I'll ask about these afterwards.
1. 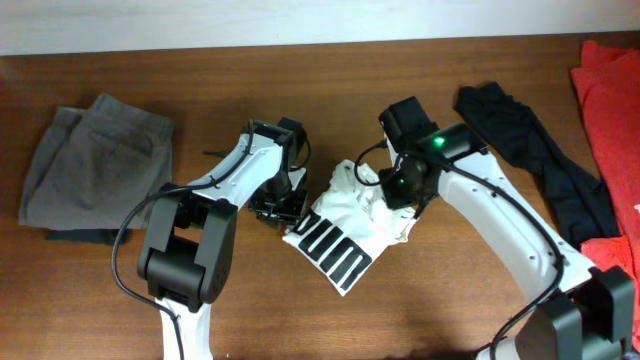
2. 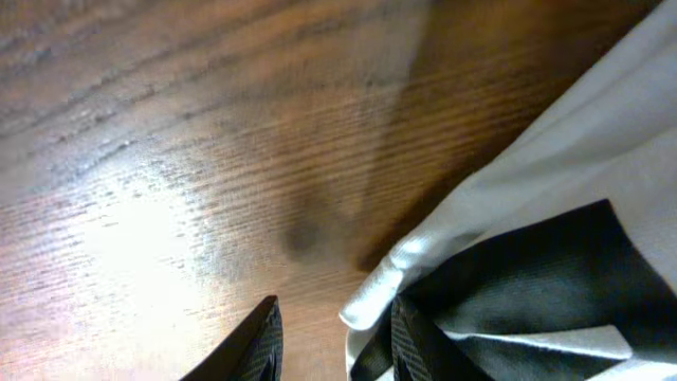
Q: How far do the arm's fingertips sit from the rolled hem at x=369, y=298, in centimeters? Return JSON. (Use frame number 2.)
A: {"value_cm": 1.0}
